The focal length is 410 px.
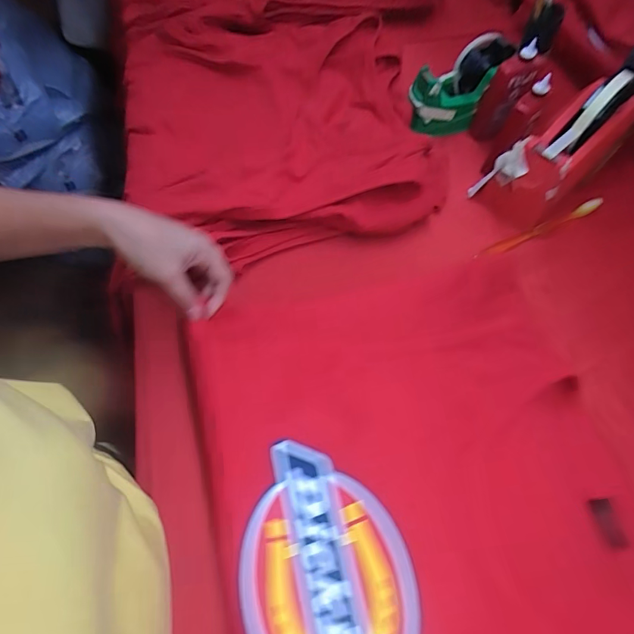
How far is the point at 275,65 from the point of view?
2.045 ft

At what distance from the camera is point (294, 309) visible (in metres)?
0.455

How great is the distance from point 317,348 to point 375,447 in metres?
0.113

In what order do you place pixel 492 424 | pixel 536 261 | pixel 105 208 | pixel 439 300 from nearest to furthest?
pixel 105 208, pixel 492 424, pixel 439 300, pixel 536 261

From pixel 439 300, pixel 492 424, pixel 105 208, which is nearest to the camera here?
pixel 105 208

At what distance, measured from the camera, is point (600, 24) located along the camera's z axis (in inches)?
23.98

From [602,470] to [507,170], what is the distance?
331 millimetres

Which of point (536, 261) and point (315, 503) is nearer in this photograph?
point (315, 503)

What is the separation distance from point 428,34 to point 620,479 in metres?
0.703

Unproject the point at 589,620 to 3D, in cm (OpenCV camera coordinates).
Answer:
(21.6, 24.3, 33.7)

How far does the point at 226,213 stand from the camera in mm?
472

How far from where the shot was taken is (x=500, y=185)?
526 millimetres

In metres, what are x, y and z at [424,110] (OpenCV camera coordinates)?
(0.140, -0.274, 0.585)

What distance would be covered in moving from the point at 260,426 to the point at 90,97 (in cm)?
115.0

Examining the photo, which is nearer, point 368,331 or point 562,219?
point 368,331

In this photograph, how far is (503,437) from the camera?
402 millimetres

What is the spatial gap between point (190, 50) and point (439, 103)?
37.7cm

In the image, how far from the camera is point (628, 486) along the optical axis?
38.3 centimetres

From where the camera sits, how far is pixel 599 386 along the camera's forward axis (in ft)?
1.430

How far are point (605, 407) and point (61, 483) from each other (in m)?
0.469

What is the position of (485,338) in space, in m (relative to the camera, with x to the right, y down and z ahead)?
(0.172, 0.024, 0.445)

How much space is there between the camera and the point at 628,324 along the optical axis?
47.8 cm

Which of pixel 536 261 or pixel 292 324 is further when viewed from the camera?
pixel 536 261
